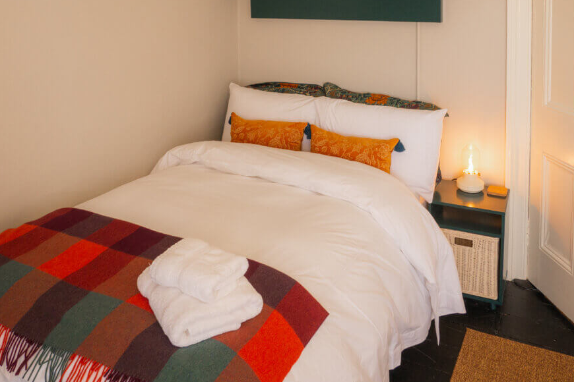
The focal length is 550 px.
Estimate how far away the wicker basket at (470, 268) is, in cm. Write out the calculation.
Endpoints: (470, 232), (470, 295)
Physical size ~ 31.0 cm
Size in the image = 295 - 232 = 63 px
Distance from the camera = focal length * physical size / size in the image = 550 * 31.0 / 63 = 270.6 cm
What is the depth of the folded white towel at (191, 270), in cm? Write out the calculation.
Endpoints: (155, 258), (234, 288)
Physical size ~ 24.7 cm
Size in the image = sqrt((234 - 155)**2 + (288 - 258)**2) = 85 px
Distance from the camera = focal length * physical size / size in the image = 550 * 24.7 / 85 = 159.8 cm
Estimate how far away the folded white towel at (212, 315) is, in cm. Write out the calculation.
Endpoints: (140, 292), (263, 303)
Physical size ~ 34.6 cm
Size in the image = sqrt((263 - 140)**2 + (303 - 292)**2) = 123 px
Distance from the camera = focal length * physical size / size in the image = 550 * 34.6 / 123 = 154.7 cm
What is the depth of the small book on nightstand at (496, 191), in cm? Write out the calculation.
Endpoints: (486, 189), (508, 193)
Physical size ~ 11.2 cm
Size in the image = sqrt((508 - 486)**2 + (193 - 189)**2) = 22 px
Distance from the camera = focal length * physical size / size in the image = 550 * 11.2 / 22 = 280.0 cm
